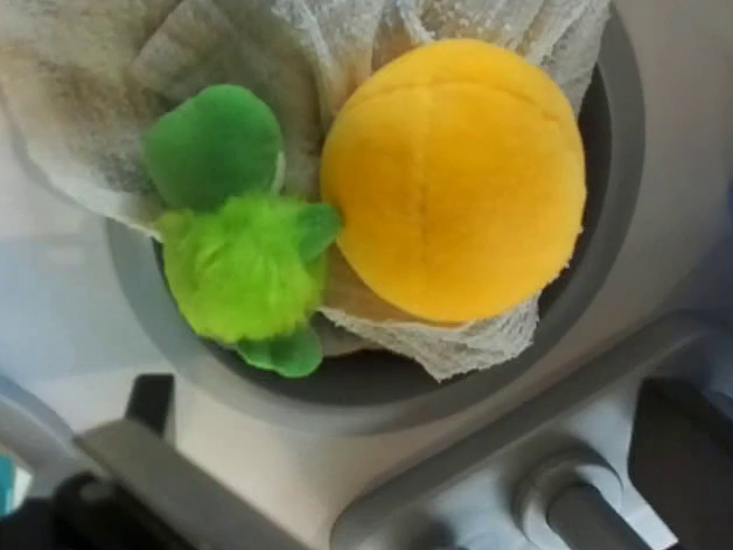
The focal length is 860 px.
(1) Pulling a string tight with the green plush toy at (245, 237) as the anchor and the yellow-orange plush toy at (453, 159) as the far end, which way does it stretch in the image, left or right?
Solution: right
(2) As the camera sees it, on which side, right or left, is the green plush toy at (245, 237) free to be touched without a sideways swipe also catching the yellow-orange plush toy at (453, 159)?
Solution: left
